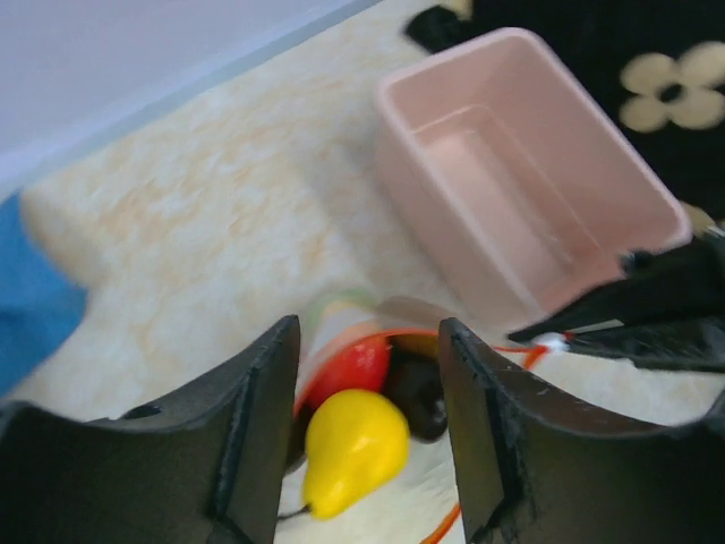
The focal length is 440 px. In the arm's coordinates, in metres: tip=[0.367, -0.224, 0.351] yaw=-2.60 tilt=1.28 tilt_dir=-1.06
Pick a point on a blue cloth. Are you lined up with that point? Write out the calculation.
Blue cloth: pixel (41, 305)
Spot straight below the gripper: (344, 398)
Offset right in the image ≈ -0.266 m
Offset up in the image ≈ 0.083 m
Image right, in the arm's axes = (cos(yaw), sin(yaw)) = (cos(-2.60), sin(-2.60)) = (-0.857, -0.516)
Image up, in the arm's axes = (-sin(yaw), cos(yaw)) = (0.516, -0.857)
Move = offset right · image right + offset up · image up = -0.266 · (-0.857, -0.516) + 0.083 · (0.516, -0.857) = (0.271, 0.066) m
New position = tip + move = (0.367, -0.224) + (0.271, 0.066) = (0.638, -0.158) m
Distance to move = √(0.271² + 0.066²) = 0.279 m
Lined up (within 0.02 m)? 0.279 ≥ 0.02, so no
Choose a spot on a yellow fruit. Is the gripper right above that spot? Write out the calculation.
Yellow fruit: pixel (358, 435)
Spot straight below the gripper: (344, 398)
Offset right in the image ≈ 0.009 m
Offset up in the image ≈ -0.025 m
Image right, in the arm's axes = (cos(yaw), sin(yaw)) = (cos(-2.60), sin(-2.60)) = (-0.857, -0.516)
Image up, in the arm's axes = (-sin(yaw), cos(yaw)) = (0.516, -0.857)
Move = offset right · image right + offset up · image up = 0.009 · (-0.857, -0.516) + (-0.025) · (0.516, -0.857) = (-0.021, 0.017) m
New position = tip + move = (0.367, -0.224) + (-0.021, 0.017) = (0.346, -0.207) m
Distance to move = √((-0.021)² + 0.017²) = 0.027 m
Lined up (within 0.02 m)? 0.027 ≥ 0.02, so no
